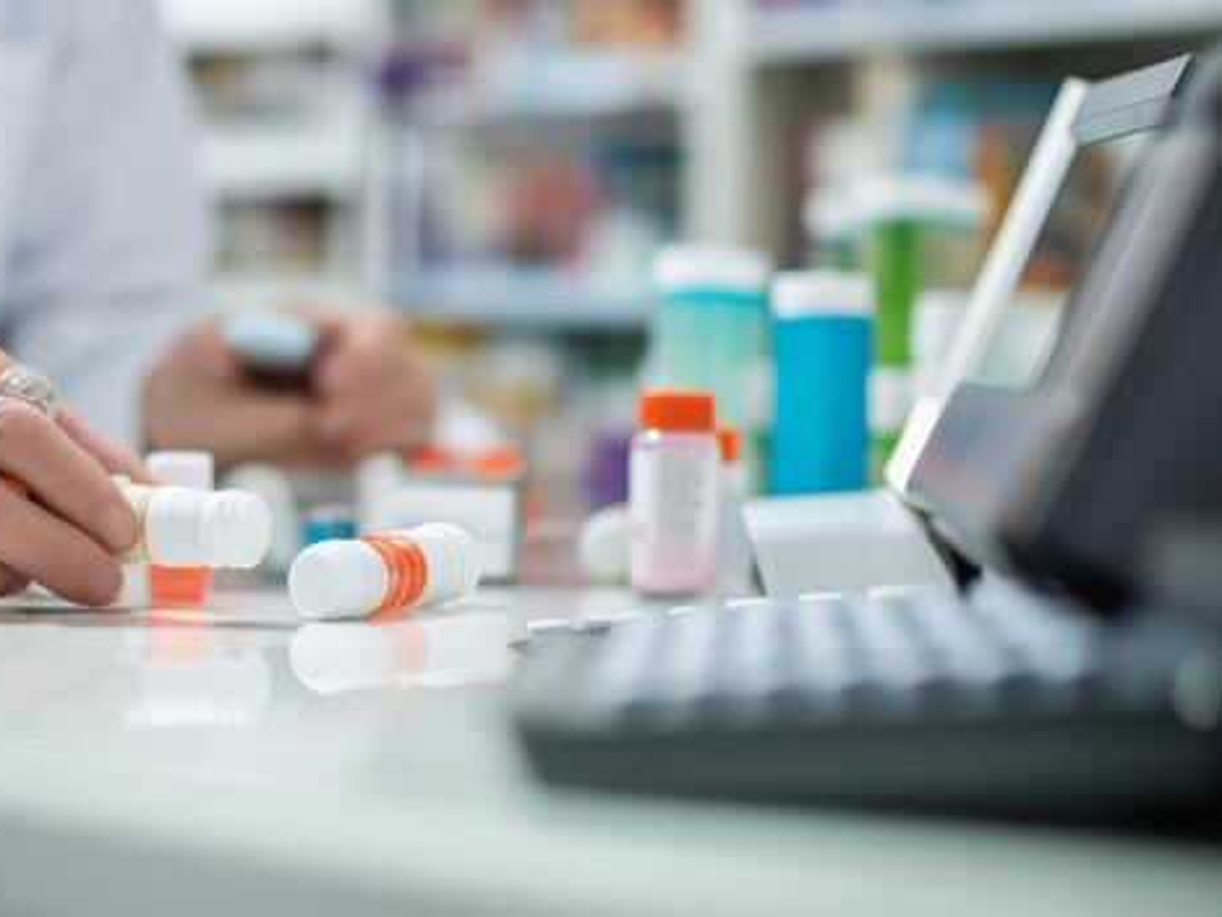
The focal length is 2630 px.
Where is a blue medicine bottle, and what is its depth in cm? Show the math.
Pixel: (821, 382)
Edge pixels: (818, 492), (823, 270)
Span in pixels = √((823 − 818)² + (492 − 270)²) = 222 px
Actual span ≈ 9.4 cm
Distance = focal length × actual span ÷ span in pixels = 2630 × 9.4 ÷ 222 = 111.4 cm
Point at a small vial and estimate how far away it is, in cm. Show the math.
Pixel: (674, 495)
Edge pixels: (674, 594), (677, 393)
Span in pixels = √((677 − 674)² + (594 − 393)²) = 201 px
Actual span ≈ 7.9 cm
Distance = focal length × actual span ÷ span in pixels = 2630 × 7.9 ÷ 201 = 103.4 cm
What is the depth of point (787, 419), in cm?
113.2
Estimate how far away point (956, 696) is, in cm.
58.3
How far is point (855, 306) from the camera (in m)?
1.105
